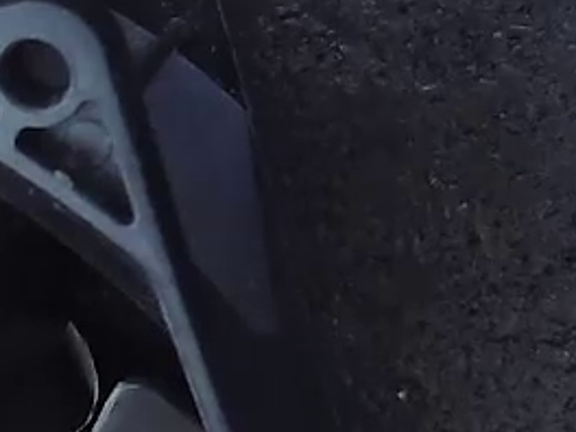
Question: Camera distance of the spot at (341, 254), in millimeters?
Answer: 108 millimeters

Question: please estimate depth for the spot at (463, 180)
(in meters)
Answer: 0.104 meters

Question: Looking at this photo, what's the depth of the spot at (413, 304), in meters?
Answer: 0.109 meters

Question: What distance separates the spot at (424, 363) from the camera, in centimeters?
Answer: 11.2 centimeters

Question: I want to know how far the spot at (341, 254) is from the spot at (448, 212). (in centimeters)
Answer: 1.0 centimeters

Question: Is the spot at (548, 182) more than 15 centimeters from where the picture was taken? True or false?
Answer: false

